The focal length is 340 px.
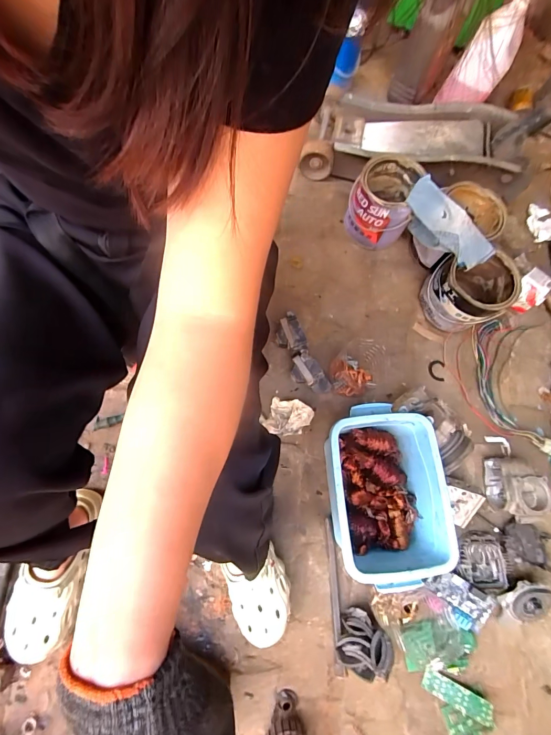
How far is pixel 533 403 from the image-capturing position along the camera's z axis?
858mm

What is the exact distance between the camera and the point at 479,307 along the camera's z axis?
768mm

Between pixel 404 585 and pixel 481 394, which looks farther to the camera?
pixel 481 394

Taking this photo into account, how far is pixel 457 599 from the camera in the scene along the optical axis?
678mm

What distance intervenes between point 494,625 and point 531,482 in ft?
0.970

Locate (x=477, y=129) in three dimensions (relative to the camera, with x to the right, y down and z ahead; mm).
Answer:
(520, -613, 882)

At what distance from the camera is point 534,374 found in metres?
0.881

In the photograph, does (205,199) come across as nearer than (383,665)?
Yes

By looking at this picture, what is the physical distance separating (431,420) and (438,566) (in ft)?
0.811

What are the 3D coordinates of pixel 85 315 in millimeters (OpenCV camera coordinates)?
(-220, -60, 396)

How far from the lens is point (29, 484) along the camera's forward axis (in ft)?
0.925

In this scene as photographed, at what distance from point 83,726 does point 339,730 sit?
698 mm

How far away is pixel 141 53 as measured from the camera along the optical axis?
0.484 feet

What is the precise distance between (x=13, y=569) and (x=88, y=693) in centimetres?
64.0

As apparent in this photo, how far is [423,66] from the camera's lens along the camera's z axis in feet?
3.172

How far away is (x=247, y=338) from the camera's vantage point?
10.85 inches

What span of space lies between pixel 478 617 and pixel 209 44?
0.914 meters

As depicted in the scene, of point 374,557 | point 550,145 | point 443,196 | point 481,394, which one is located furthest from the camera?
point 550,145

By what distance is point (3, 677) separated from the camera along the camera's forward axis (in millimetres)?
569

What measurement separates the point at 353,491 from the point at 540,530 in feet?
1.480

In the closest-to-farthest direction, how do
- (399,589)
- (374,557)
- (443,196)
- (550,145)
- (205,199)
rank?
1. (205,199)
2. (399,589)
3. (374,557)
4. (443,196)
5. (550,145)

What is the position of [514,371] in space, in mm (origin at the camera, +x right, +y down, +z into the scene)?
(610, 11, 874)
